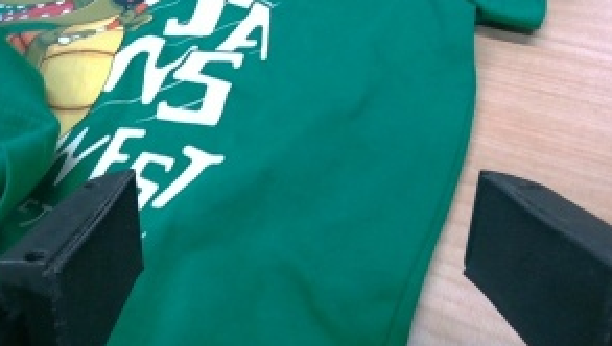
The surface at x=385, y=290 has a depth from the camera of 13.1 centimetres.
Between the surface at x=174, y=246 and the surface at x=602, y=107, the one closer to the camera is the surface at x=174, y=246.
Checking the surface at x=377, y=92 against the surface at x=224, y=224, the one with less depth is the surface at x=224, y=224.
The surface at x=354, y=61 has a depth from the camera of 19.0 centimetres.
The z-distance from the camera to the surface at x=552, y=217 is 7.6 centimetres.
